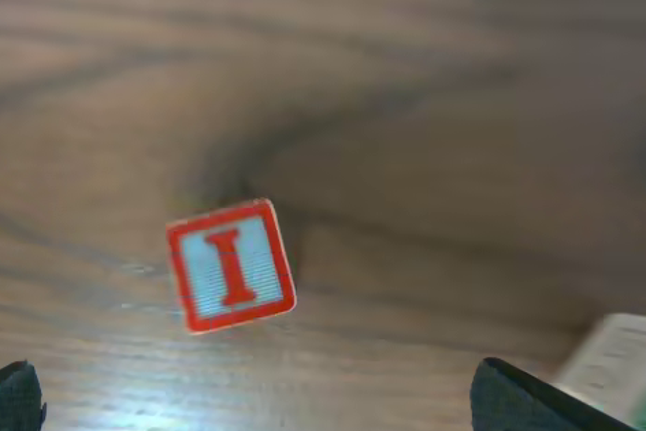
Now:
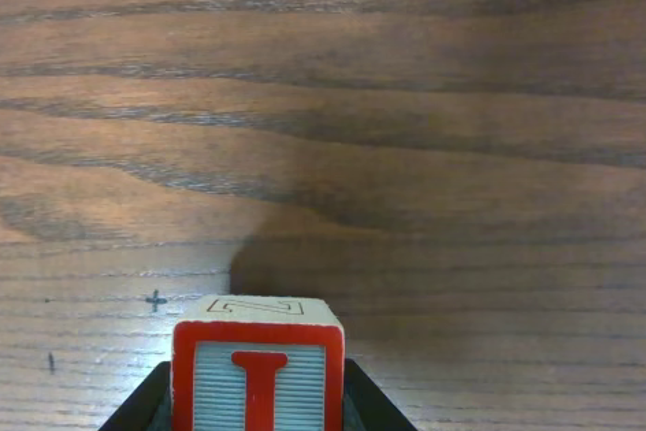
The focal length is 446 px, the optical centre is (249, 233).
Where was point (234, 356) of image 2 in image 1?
moved
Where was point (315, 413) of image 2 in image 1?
moved
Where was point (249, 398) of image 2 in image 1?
moved
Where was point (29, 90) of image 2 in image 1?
out of view
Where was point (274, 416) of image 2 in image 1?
moved
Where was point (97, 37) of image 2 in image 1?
out of view
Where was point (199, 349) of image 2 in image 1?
moved
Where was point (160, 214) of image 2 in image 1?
out of view
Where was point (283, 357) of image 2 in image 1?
moved
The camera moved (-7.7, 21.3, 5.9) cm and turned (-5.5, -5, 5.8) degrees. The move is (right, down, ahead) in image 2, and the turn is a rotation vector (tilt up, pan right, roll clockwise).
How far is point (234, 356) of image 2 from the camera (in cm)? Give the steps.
In image 1: it moved, so can't triangulate
Depth by eye ≈ 7.5 cm
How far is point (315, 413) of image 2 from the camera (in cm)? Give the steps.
In image 1: it moved, so can't triangulate
Depth by eye ≈ 7.5 cm
